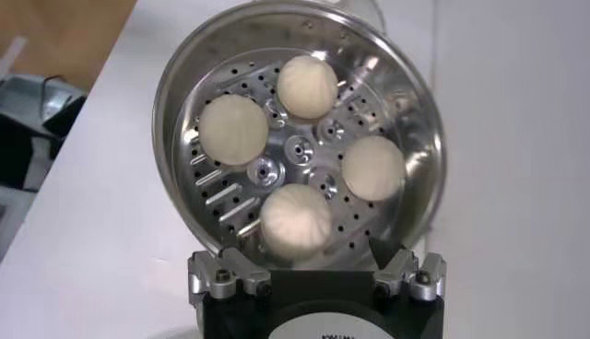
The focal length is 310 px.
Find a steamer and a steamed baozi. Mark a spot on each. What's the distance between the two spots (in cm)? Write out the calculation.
Steamer: at (300, 129), depth ≈ 37.0 cm
Steamed baozi: at (306, 85), depth ≈ 34.4 cm
Gap across the image ≈ 4.7 cm
Depth gap = 37.0 − 34.4 = 2.6 cm
Distance = √(gap across the image² + depth gap²) = √(4.7² + 2.6²) = 5.4 cm
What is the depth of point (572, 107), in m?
0.710
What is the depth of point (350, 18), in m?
0.348
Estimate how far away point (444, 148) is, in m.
0.320
